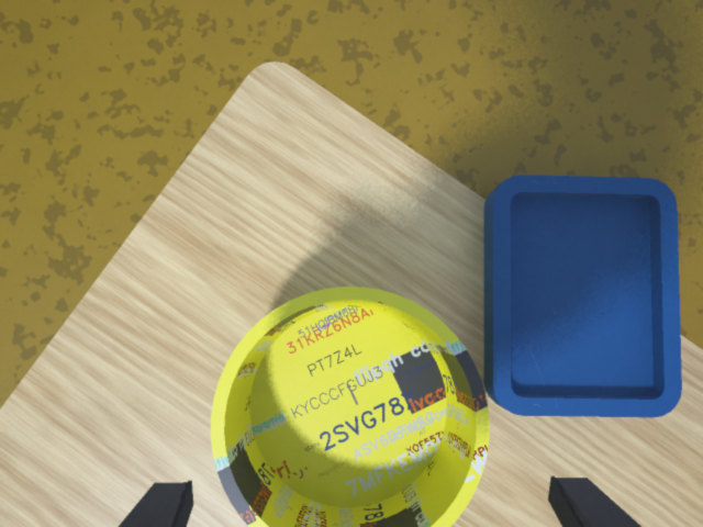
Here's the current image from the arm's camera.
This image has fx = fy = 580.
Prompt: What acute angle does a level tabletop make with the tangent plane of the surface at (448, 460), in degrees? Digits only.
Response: 86

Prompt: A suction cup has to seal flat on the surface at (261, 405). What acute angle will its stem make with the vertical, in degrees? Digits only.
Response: 0

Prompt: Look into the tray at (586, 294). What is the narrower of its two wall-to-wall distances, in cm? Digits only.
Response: 6.0

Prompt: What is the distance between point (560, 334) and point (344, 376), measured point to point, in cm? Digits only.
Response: 8.9

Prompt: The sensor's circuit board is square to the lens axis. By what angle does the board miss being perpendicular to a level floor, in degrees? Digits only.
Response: 85

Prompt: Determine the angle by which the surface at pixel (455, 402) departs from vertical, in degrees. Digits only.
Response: 5

